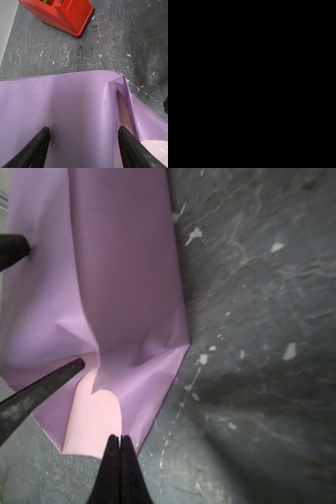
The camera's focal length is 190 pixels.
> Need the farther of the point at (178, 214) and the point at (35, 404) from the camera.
point at (178, 214)
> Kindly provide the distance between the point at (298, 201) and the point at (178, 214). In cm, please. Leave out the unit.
6.5
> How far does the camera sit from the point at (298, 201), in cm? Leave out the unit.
10.0
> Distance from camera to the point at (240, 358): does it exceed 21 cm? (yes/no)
no
